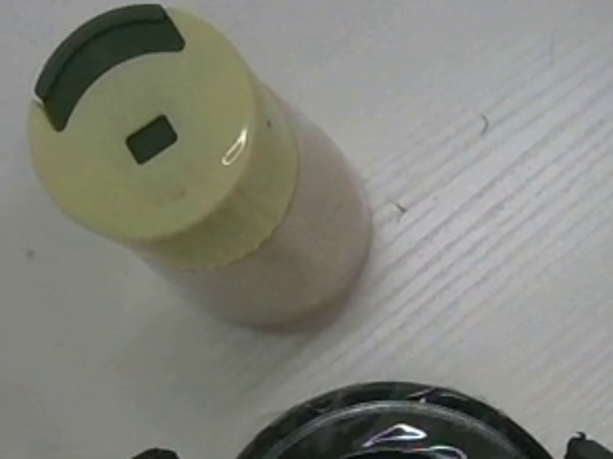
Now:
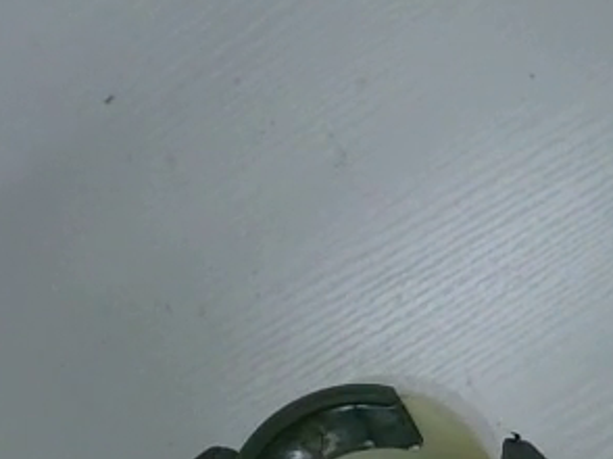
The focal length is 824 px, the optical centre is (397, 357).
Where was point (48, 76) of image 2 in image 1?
out of view
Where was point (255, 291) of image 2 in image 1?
hidden
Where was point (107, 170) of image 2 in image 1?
out of view
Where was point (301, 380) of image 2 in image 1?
hidden
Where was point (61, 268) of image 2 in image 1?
out of view
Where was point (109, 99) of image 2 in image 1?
out of view
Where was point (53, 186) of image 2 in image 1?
out of view
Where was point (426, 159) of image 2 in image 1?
out of view
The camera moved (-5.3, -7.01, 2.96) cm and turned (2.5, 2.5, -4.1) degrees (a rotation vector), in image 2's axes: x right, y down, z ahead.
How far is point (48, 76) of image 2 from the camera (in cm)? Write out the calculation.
In image 1: out of view, so can't triangulate
Depth by eye ≈ 25.1 cm
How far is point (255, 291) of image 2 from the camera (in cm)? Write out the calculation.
In image 1: hidden, so can't triangulate
Depth by eye ≈ 24.1 cm
